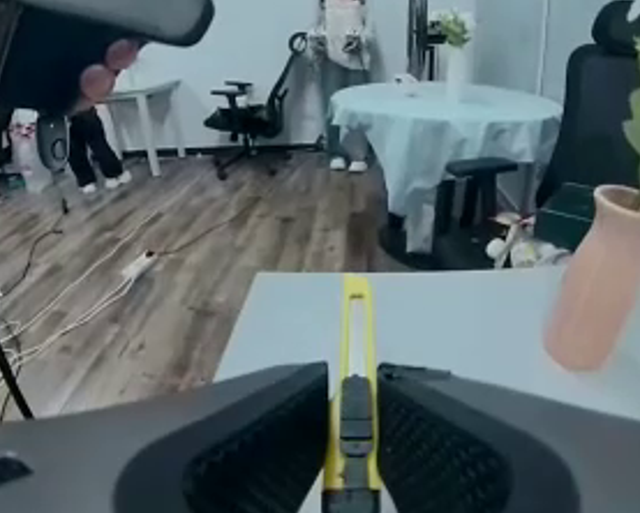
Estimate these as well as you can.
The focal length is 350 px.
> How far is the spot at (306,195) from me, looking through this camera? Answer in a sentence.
The camera sees the spot at (306,195) at a depth of 237.0 centimetres.
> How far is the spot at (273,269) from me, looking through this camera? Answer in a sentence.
The camera sees the spot at (273,269) at a depth of 170.0 centimetres.
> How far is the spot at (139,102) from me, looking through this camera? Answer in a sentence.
The camera sees the spot at (139,102) at a depth of 258.2 centimetres.
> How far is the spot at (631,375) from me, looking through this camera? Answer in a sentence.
The camera sees the spot at (631,375) at a depth of 20.8 centimetres.
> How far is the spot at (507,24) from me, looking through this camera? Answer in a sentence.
The camera sees the spot at (507,24) at a depth of 160.1 centimetres.
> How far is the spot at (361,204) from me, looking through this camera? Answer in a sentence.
The camera sees the spot at (361,204) at a depth of 222.1 centimetres.
